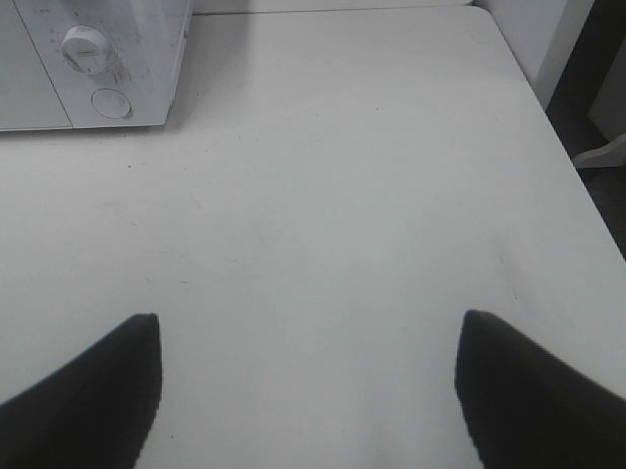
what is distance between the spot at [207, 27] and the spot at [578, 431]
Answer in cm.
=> Going straight from the spot at [207, 27] to the spot at [578, 431] covers 67.5cm.
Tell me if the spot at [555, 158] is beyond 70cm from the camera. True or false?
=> false
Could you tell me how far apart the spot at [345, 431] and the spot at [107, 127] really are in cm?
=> As the crow flies, the spot at [345, 431] to the spot at [107, 127] is 39.1cm.
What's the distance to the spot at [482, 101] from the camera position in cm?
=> Relative to the camera, the spot at [482, 101] sits at a depth of 56.2cm.
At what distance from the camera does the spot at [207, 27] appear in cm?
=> The z-distance from the camera to the spot at [207, 27] is 65.4cm.
